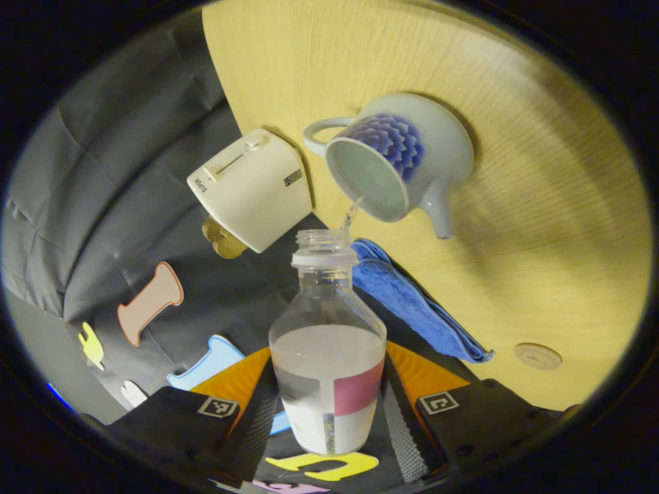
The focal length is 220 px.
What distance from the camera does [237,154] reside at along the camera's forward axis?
26.8cm

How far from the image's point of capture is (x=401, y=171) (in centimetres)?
8.3

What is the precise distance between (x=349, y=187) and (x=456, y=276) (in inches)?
7.76

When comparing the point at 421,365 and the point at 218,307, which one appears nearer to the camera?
the point at 421,365

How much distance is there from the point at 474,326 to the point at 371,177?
31.9 cm

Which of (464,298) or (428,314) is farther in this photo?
(428,314)

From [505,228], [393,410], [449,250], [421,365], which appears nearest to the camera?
[393,410]

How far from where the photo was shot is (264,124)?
0.911 ft

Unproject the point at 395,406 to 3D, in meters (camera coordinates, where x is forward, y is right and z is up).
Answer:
(0.071, 0.031, -0.082)

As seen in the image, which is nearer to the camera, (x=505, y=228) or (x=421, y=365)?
(x=421, y=365)

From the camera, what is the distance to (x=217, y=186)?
258mm

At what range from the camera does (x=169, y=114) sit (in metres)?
0.254

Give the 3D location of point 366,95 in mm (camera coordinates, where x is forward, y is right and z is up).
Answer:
(123, 28, 126)

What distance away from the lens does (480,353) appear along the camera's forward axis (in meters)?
0.276

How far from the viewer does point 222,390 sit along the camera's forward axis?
0.247ft

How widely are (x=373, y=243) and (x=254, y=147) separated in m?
0.254

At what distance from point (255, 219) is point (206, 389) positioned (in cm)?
28.9

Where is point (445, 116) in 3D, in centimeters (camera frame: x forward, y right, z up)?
(8.3, 6.1, 7.7)

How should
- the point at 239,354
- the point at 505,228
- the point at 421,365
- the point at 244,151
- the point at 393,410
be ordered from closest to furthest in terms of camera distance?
the point at 393,410, the point at 421,365, the point at 505,228, the point at 244,151, the point at 239,354

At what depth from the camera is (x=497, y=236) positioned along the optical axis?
137mm

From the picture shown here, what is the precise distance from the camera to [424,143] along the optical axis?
0.279 ft

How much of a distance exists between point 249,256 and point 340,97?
1.410 feet

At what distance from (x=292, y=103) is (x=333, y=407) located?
29.8 cm
